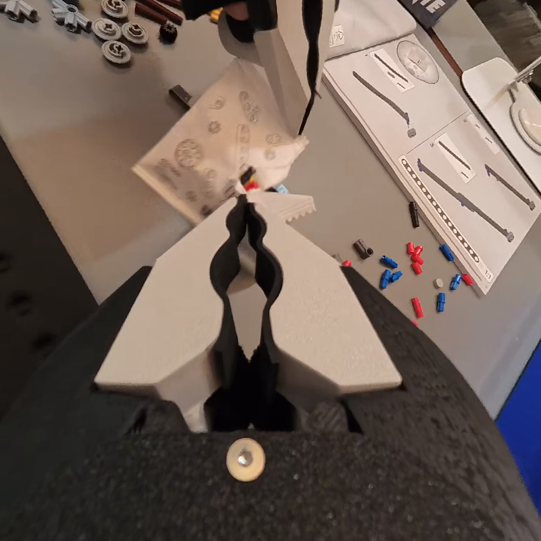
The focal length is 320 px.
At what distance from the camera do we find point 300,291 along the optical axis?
8.9 cm

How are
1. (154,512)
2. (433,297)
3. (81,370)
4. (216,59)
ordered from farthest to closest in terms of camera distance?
(433,297), (216,59), (81,370), (154,512)

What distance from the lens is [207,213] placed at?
168 millimetres

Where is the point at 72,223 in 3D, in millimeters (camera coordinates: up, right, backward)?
(27, -111, -169)

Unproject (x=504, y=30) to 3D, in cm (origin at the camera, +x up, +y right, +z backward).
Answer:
(180.1, 173.1, -231.5)

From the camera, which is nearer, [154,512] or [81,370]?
[154,512]

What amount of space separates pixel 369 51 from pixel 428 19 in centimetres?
14.7

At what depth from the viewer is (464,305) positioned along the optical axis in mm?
295

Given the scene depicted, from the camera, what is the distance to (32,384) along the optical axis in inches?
2.51

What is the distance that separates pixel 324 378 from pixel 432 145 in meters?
0.35

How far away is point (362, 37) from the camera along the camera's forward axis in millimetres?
316

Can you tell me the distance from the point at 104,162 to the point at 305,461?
19.5 cm

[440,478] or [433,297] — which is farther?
[433,297]

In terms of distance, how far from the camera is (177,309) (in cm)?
8.1

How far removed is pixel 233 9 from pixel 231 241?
0.416 ft

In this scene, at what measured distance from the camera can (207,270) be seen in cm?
9.3

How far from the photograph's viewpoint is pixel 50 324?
139 millimetres
